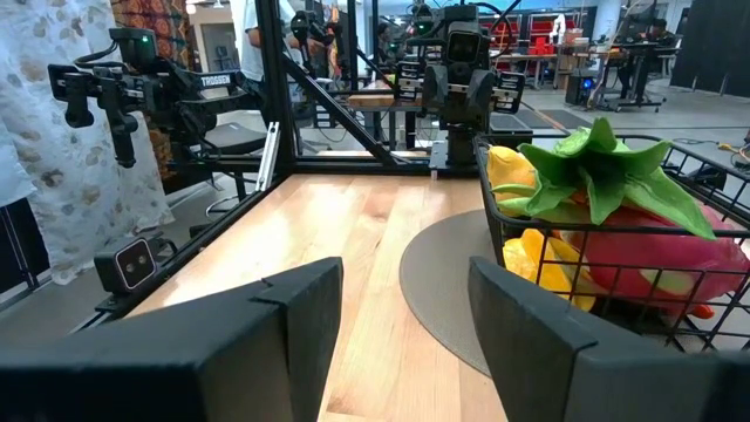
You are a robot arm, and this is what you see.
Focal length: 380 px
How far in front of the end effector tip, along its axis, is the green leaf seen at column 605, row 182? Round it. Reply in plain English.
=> The approach depth from the fingertips to the green leaf seen at column 605, row 182 is about 6in.
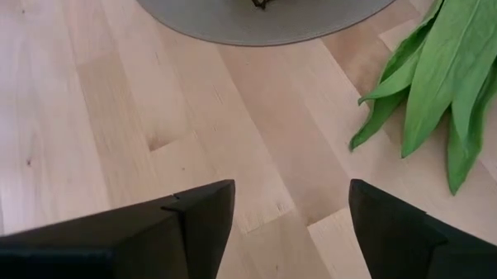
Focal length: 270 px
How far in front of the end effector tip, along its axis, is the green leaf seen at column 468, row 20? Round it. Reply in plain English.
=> The approach depth from the fingertips to the green leaf seen at column 468, row 20 is about 5in.
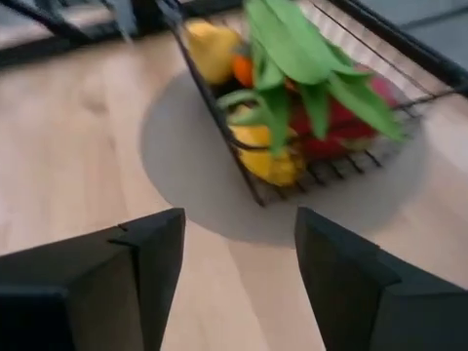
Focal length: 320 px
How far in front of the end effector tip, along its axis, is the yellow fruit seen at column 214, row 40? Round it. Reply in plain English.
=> The approach depth from the fingertips to the yellow fruit seen at column 214, row 40 is about 13in.
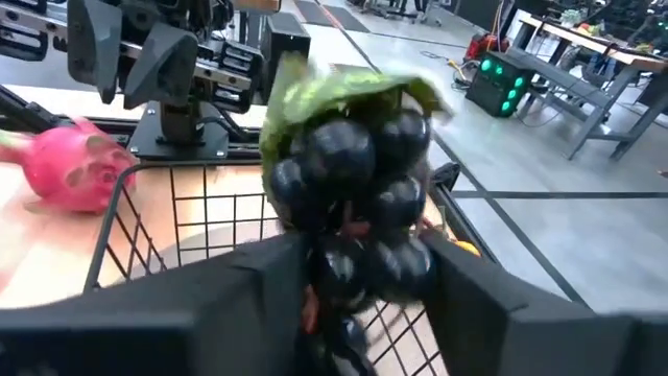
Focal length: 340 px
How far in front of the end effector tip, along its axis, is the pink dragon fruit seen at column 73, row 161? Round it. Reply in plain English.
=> The approach depth from the fingertips to the pink dragon fruit seen at column 73, row 161 is about 8in.
